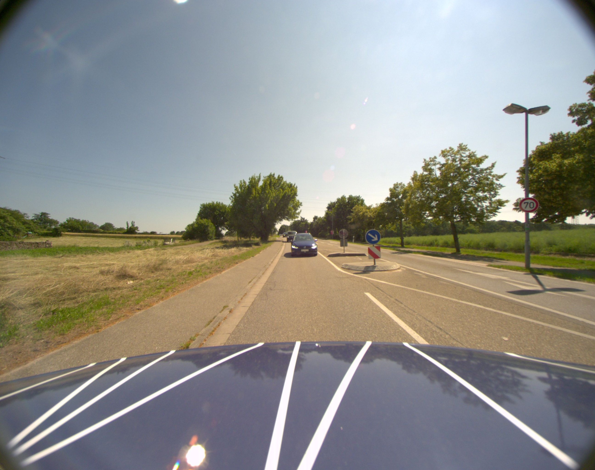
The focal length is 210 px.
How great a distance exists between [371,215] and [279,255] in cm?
2315

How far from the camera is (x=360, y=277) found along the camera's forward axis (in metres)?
7.77

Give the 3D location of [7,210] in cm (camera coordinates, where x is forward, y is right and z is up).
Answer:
(6696, -9348, 852)

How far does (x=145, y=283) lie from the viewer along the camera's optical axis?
6750mm

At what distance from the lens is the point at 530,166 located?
10950mm

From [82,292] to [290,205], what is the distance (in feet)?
123

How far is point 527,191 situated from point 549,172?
4.44 ft

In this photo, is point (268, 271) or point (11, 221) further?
point (11, 221)

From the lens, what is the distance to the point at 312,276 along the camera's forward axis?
8.18 meters

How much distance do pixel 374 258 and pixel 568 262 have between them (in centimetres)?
1502

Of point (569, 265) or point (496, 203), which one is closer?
point (569, 265)

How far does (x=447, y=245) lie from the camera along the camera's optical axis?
93.3 ft

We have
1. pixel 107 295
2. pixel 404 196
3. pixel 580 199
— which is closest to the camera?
pixel 107 295

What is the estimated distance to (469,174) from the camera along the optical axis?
51.7ft

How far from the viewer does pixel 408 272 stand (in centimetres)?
849

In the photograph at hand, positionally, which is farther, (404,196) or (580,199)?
(404,196)

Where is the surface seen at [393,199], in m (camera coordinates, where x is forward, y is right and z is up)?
(27.88, 12.60, 5.02)

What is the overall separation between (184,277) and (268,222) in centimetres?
3086

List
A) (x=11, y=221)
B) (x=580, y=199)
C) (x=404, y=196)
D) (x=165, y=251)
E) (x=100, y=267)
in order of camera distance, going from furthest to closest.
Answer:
(x=11, y=221) → (x=165, y=251) → (x=404, y=196) → (x=100, y=267) → (x=580, y=199)

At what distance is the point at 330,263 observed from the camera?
11320 millimetres

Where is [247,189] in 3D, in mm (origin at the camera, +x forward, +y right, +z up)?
(38631, -9432, 8740)

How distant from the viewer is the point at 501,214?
51.4ft

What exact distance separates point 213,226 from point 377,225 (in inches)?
1726
